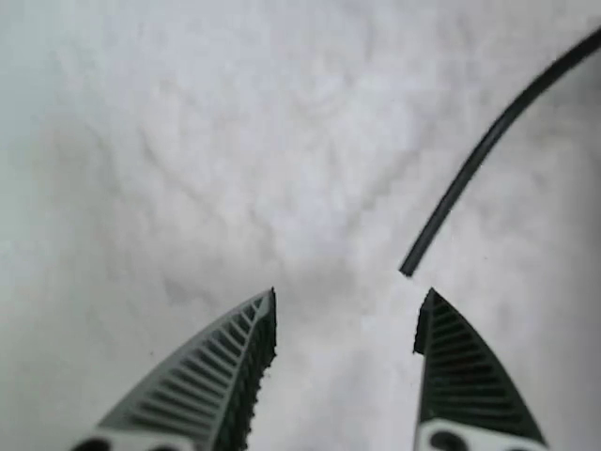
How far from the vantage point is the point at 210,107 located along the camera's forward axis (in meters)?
0.145

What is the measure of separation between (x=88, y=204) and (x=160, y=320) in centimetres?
4.9

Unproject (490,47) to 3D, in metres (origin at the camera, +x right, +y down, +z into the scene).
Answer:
(0.060, -0.052, 0.130)

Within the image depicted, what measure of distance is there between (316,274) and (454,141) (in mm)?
61

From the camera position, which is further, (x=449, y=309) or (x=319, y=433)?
(x=319, y=433)

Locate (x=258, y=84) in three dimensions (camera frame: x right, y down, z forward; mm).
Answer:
(-11, -45, 142)

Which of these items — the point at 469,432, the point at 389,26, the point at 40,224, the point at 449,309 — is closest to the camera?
the point at 469,432

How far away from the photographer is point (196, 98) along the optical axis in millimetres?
145

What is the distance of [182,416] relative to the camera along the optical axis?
83 millimetres

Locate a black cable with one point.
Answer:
(470, 169)

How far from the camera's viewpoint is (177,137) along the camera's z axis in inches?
5.81

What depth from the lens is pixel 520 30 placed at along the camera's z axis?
0.421 ft

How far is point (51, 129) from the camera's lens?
0.155 meters

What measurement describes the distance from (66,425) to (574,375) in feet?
0.580

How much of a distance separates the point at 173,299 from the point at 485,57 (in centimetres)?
12.8

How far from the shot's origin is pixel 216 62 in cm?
14.4

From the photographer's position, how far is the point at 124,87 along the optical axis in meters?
0.149

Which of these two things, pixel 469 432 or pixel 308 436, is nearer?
pixel 469 432
